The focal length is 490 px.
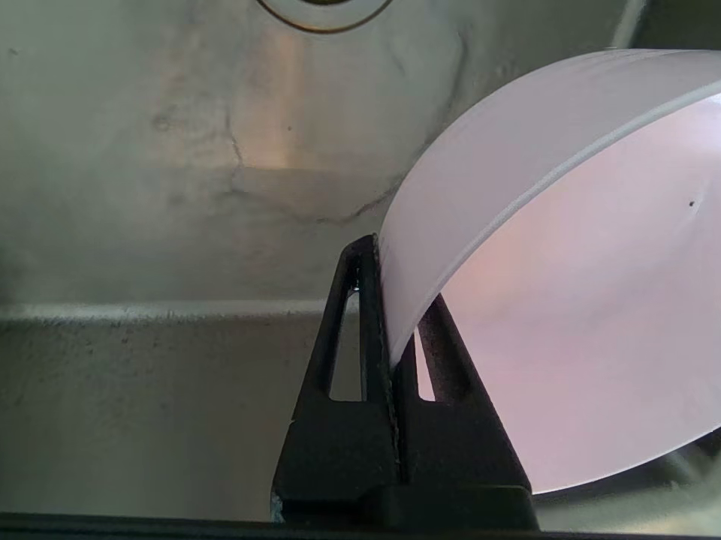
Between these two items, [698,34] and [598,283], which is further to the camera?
[698,34]

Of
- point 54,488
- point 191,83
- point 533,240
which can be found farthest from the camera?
point 191,83

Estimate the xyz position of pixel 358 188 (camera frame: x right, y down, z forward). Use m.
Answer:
(-0.002, -0.062, 0.373)

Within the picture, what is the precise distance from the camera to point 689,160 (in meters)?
0.15

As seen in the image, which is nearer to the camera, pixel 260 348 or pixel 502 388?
pixel 502 388

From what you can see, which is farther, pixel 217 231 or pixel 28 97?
pixel 217 231

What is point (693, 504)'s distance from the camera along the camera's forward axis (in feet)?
1.13

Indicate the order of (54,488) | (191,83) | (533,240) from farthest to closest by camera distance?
(191,83)
(54,488)
(533,240)

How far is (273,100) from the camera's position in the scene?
0.32m

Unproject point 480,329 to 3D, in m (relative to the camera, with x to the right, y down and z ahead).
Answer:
(0.042, 0.021, 0.174)

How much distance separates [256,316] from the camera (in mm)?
376

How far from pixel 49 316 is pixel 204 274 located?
0.361 ft

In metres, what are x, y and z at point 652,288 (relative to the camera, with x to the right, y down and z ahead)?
(0.098, 0.006, 0.171)

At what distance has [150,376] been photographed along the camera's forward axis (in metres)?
0.31

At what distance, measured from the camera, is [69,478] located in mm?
243

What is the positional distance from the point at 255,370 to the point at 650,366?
236 mm

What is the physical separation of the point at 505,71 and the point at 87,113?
0.29m

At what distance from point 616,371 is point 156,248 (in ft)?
0.95

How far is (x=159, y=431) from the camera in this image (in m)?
0.28

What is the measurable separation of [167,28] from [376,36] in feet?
0.44

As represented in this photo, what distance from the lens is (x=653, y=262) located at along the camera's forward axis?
169 mm

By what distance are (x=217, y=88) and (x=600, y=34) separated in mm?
297

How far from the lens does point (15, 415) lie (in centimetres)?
26.7
